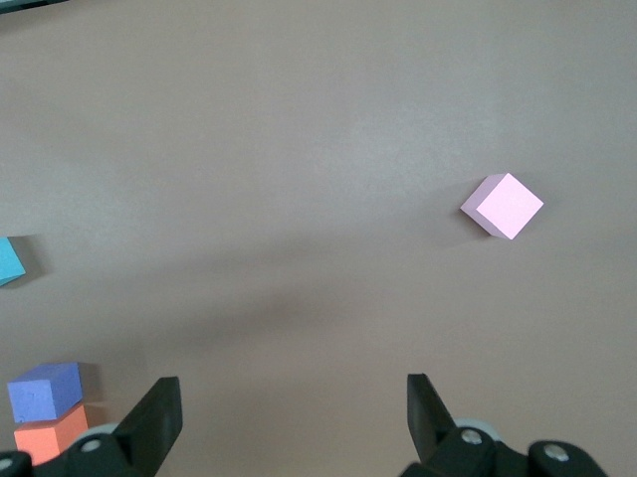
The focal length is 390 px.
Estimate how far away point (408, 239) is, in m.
0.55
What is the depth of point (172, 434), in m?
0.14
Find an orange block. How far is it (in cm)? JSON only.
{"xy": [45, 439], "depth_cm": 53.5}
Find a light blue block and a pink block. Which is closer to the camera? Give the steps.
Light blue block: at (12, 268), depth ≈ 55.8 cm
Pink block: at (503, 206), depth ≈ 47.2 cm
Depths: 47.2 < 55.8
Closer to the camera: pink block
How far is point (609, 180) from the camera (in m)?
0.52
